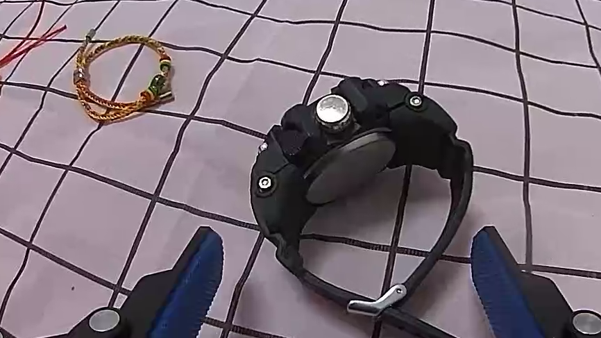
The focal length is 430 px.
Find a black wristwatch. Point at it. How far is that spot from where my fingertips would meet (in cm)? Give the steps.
Where the fingertips would meet: at (351, 252), depth ~ 12.9 cm
Black wristwatch: at (331, 146), depth ~ 11.9 cm
Forward = object depth - fingertip depth = 11.9 - 12.9 = -1.0 cm
Right of the fingertips ~ -0.6 cm
Down from the fingertips ~ -3.4 cm
Total distance = sqrt(forward**2 + right**2 + down**2) = sqrt((-1.0)**2 + (-0.6)**2 + (-3.4)**2) = 3.6 cm
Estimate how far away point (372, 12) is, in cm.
21.9
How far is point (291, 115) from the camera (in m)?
0.118
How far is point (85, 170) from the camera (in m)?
0.158
